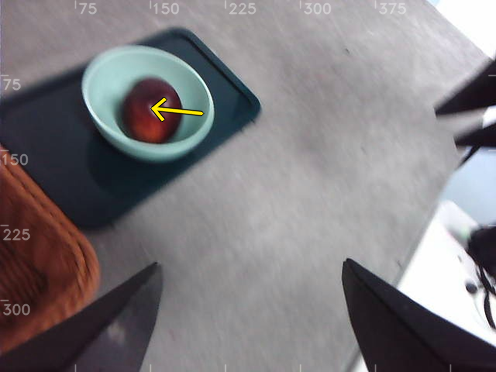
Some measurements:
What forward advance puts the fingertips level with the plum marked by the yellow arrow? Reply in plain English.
The axial distance from the jaws to the plum marked by the yellow arrow is 24.6 cm.
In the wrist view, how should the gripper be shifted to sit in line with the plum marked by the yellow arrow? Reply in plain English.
The gripper is lined up with the plum marked by the yellow arrow once it moves 10.0 cm to the left and 2.1 cm up.
